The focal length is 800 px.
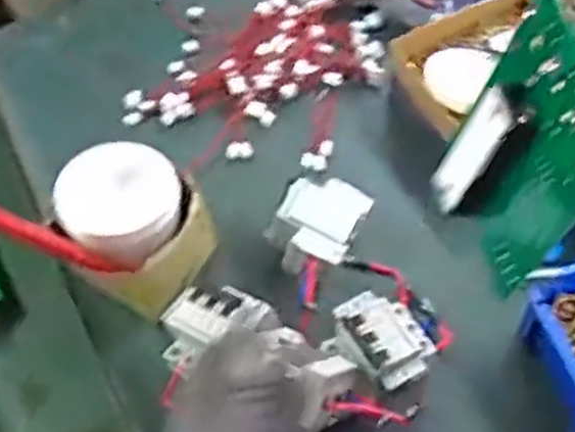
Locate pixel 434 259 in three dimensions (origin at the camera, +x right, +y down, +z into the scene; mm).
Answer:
(136, 41, 728)

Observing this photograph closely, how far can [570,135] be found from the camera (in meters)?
0.38

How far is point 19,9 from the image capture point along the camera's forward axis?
1.81 metres

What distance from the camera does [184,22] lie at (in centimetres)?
93.9

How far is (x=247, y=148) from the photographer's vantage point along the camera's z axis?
806mm

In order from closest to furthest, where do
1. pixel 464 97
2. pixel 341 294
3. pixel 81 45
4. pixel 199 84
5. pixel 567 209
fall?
pixel 567 209
pixel 341 294
pixel 464 97
pixel 199 84
pixel 81 45

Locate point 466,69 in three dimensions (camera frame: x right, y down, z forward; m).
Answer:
(0.178, -0.145, 0.790)

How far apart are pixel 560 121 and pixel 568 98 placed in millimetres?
12

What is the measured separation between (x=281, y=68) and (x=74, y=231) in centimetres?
29.6

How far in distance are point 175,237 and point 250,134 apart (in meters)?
0.19

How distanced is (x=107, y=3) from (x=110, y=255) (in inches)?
17.41

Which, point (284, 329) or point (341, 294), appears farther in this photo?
point (341, 294)

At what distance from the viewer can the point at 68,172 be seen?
0.67m

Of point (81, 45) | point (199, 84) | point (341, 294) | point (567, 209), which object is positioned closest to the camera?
point (567, 209)

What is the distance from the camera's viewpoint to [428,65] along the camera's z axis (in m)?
0.79

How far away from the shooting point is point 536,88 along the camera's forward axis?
1.349ft

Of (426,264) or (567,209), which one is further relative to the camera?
(426,264)

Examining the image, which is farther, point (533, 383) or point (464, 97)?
point (464, 97)

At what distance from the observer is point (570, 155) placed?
1.257 ft

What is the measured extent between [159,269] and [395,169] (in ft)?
0.84

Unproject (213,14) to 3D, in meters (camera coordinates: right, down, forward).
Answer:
(-0.085, -0.238, 0.968)

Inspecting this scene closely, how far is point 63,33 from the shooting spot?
96.8 cm

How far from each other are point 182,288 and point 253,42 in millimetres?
319
